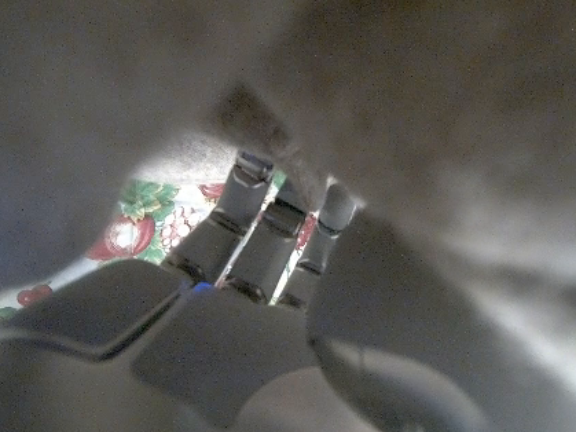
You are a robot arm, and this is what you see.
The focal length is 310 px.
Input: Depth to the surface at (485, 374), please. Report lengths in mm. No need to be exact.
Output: ~40 millimetres
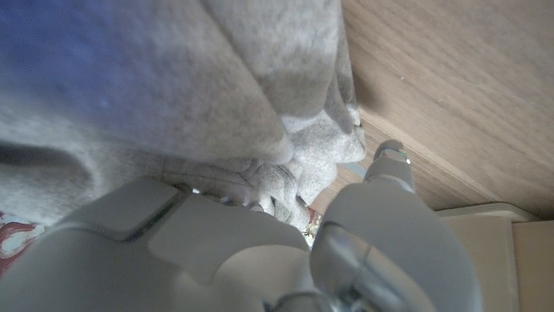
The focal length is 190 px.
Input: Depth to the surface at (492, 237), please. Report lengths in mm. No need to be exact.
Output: ~194 millimetres
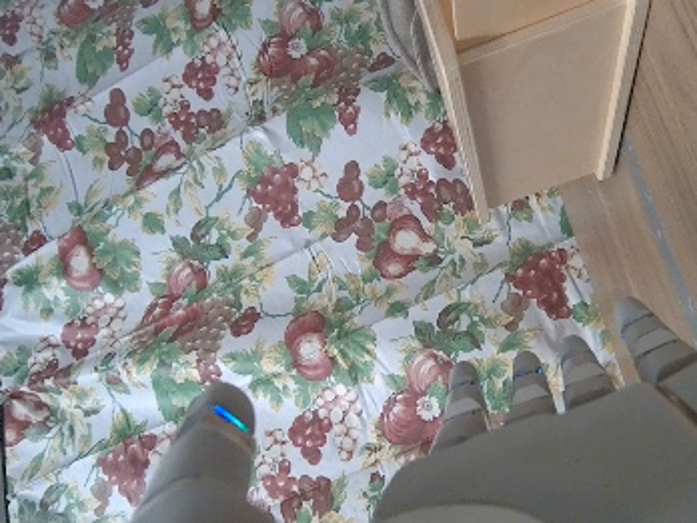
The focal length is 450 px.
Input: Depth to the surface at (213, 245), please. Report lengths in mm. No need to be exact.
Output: ~765 millimetres
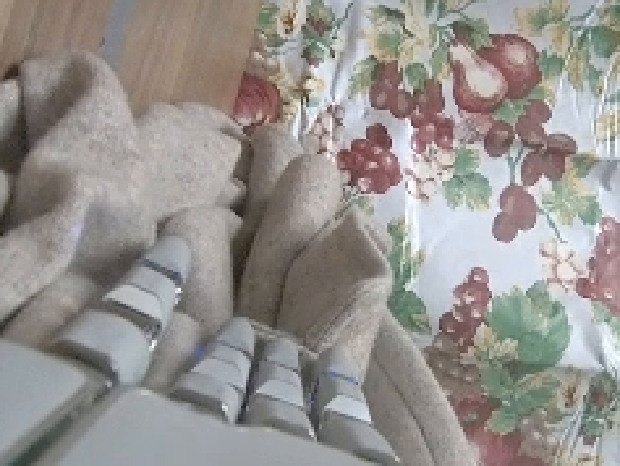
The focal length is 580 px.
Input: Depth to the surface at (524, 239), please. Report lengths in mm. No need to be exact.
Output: ~540 millimetres
